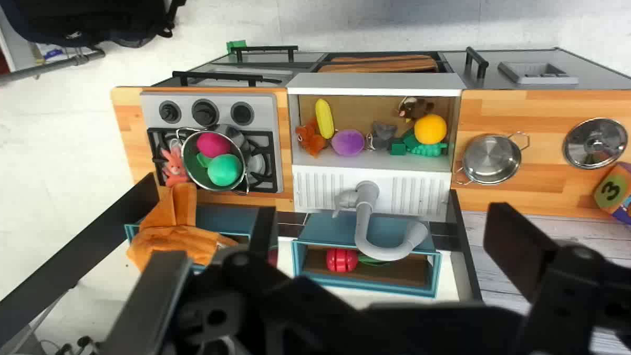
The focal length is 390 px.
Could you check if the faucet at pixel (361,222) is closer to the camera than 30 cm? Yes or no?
No
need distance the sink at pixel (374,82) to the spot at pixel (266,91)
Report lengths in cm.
22.7
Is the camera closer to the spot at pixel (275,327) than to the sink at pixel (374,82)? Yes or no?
Yes
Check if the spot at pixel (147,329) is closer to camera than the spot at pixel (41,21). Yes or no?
Yes
